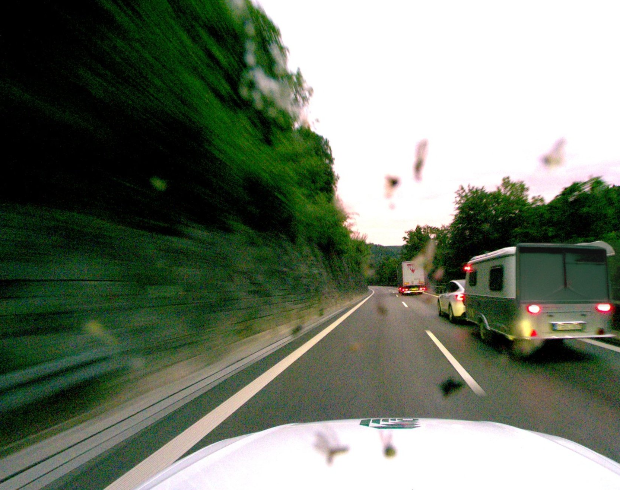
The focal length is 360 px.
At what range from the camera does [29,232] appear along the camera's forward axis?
18.4 ft

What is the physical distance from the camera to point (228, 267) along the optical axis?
9.99 meters

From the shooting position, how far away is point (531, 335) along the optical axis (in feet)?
17.3

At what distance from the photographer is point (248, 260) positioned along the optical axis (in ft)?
37.8

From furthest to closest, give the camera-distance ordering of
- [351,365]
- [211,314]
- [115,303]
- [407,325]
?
1. [407,325]
2. [211,314]
3. [351,365]
4. [115,303]

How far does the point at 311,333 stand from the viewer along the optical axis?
1161cm

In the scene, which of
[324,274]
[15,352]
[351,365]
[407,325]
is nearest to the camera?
[15,352]

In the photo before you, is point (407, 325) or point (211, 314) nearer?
point (211, 314)

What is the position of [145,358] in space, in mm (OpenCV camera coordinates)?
(-2365, 1689, 5849)

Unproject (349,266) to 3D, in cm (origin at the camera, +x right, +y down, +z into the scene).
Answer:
(481, 241, 4195)

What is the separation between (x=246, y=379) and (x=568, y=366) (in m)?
5.43

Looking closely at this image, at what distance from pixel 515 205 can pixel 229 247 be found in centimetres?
5880

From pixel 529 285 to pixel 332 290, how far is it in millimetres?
19826

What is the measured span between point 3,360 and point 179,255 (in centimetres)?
336

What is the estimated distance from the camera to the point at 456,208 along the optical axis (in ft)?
211

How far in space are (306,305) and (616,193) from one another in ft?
164

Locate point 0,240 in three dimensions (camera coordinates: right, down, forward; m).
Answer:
(-3.77, -0.01, 5.48)

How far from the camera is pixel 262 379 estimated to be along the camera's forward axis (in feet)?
19.8

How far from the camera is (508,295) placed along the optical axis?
6109 millimetres

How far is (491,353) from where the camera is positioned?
675cm

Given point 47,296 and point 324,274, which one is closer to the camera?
point 47,296

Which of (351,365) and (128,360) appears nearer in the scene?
(128,360)

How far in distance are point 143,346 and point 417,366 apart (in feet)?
14.5
